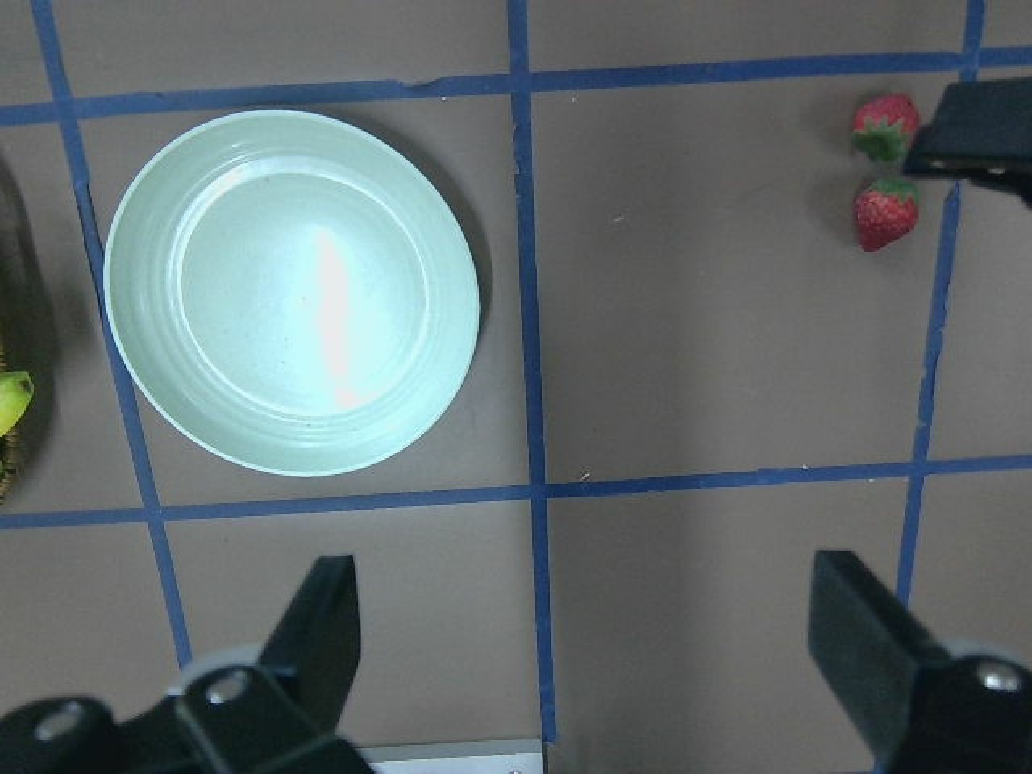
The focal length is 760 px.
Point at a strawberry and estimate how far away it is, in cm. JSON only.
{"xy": [887, 205], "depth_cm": 39.3}
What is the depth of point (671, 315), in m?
0.435
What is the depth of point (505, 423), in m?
0.452
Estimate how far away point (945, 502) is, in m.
0.479
